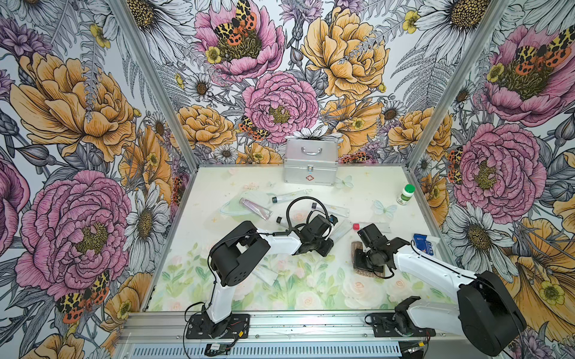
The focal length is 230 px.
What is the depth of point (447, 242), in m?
0.996
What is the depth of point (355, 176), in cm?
120.1
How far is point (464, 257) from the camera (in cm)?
89.7
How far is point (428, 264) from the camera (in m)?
0.532
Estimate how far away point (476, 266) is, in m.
0.844
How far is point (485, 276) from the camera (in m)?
0.454
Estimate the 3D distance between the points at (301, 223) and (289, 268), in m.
0.227
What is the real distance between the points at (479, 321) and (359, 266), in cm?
38.3
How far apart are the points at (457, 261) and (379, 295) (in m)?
0.392
